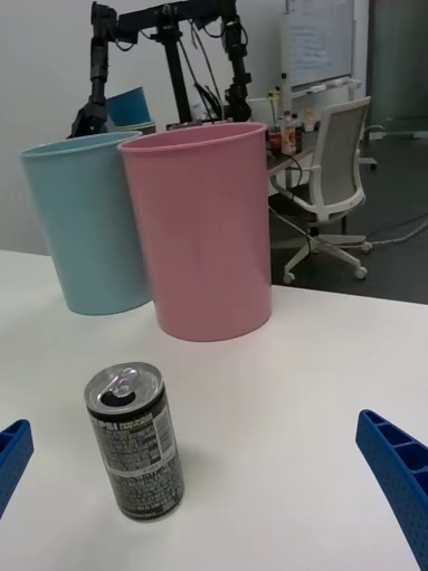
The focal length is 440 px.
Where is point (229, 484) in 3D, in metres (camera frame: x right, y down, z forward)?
(0.012, 0.150, 0.325)

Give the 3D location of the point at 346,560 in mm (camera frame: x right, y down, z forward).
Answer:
(82, 169, 264)

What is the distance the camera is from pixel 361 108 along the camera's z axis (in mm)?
2319

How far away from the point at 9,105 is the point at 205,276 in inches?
61.76

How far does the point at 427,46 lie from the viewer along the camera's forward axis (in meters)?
6.026

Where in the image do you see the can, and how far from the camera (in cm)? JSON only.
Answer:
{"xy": [136, 439], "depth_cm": 26.9}

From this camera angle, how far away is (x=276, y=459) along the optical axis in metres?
0.342

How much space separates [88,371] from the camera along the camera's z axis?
48.2cm

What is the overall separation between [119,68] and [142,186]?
1.990m

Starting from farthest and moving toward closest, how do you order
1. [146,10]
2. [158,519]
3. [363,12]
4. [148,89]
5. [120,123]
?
[363,12]
[148,89]
[120,123]
[146,10]
[158,519]

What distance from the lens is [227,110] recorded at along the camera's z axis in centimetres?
110.9

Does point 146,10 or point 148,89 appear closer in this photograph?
point 146,10

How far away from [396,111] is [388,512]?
7.226 meters

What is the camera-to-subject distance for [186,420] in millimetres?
393

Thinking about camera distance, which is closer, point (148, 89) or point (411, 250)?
point (148, 89)

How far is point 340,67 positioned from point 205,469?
185.15 inches

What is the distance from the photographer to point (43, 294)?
693mm

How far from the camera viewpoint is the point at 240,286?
490 mm
